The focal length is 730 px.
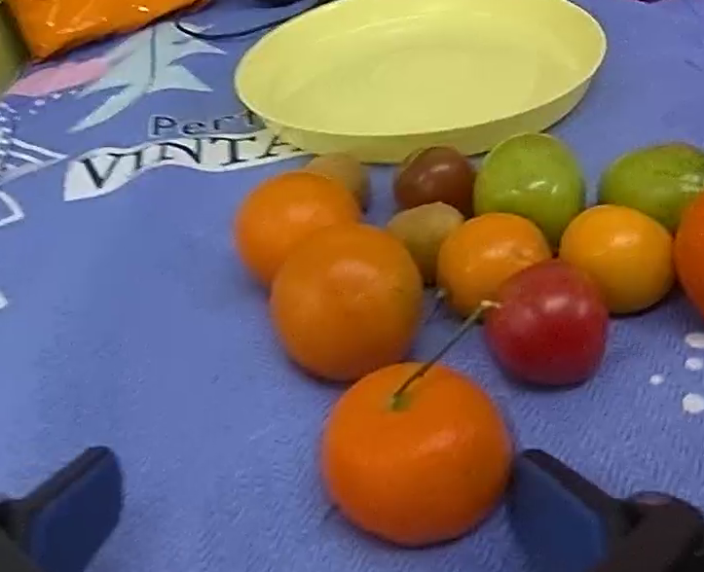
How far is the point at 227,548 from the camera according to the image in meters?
0.164

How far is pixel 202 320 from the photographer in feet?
0.774

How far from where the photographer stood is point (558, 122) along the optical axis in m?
0.303

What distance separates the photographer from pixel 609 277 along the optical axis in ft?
0.631

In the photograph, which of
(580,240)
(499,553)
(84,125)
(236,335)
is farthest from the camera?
(84,125)

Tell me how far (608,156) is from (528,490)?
7.37 inches

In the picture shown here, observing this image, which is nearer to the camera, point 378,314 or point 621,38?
point 378,314

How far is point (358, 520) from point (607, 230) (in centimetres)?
10.6

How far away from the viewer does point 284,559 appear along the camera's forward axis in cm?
16.0

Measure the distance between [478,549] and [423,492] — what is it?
0.88 inches

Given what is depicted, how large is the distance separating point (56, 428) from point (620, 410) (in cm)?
16.0

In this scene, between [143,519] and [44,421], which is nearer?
[143,519]

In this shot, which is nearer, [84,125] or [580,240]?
[580,240]

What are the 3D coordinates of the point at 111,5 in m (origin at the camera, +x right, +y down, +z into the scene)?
(-0.175, -0.207, 0.486)

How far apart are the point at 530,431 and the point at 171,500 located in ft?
0.304

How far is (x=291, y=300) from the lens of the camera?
19.7cm

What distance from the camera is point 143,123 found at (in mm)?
366

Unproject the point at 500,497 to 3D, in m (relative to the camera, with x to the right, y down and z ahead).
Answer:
(0.033, 0.047, 0.154)

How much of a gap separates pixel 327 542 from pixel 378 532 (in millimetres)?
16

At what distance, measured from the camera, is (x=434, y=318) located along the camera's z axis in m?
0.217

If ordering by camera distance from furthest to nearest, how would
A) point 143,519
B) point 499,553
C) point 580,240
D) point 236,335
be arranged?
1. point 236,335
2. point 580,240
3. point 143,519
4. point 499,553

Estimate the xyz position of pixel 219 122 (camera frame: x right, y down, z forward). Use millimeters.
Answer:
(-67, -84, 361)

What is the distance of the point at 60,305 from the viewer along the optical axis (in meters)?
0.255
